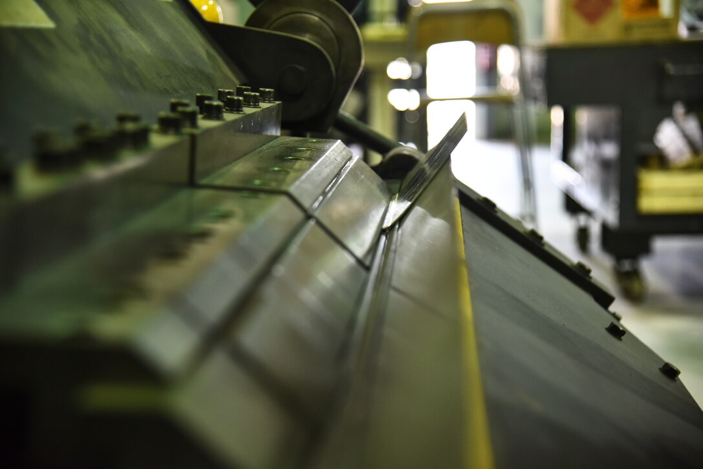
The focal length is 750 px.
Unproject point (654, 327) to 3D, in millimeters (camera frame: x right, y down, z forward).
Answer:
(990, 303, 2453)

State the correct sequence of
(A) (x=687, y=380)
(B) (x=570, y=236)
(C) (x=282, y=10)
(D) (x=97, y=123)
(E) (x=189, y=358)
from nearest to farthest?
(E) (x=189, y=358)
(D) (x=97, y=123)
(C) (x=282, y=10)
(A) (x=687, y=380)
(B) (x=570, y=236)

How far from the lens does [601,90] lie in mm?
2811

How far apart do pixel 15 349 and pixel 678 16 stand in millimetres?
2884

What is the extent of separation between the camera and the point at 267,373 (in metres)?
0.44

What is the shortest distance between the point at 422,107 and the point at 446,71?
23.1 ft

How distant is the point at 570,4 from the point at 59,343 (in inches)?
113

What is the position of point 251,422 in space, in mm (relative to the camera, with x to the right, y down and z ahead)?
(-53, 99, 396)

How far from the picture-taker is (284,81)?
1212 mm

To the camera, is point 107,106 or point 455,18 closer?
point 107,106

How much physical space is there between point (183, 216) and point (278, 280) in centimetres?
9

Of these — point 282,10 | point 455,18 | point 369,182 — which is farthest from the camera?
point 455,18

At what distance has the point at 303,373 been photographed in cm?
47

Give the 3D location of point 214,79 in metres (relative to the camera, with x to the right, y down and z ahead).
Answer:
(-0.19, -0.22, 1.05)

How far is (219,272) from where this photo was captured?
46cm

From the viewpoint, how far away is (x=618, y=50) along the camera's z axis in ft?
9.11

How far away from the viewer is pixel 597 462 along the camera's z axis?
0.63m

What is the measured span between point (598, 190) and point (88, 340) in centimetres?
310

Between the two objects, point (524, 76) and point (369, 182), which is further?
point (524, 76)

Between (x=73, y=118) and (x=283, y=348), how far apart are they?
260 mm

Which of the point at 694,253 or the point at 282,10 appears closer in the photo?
the point at 282,10

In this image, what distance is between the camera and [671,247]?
3701mm

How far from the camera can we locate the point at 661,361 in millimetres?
1087
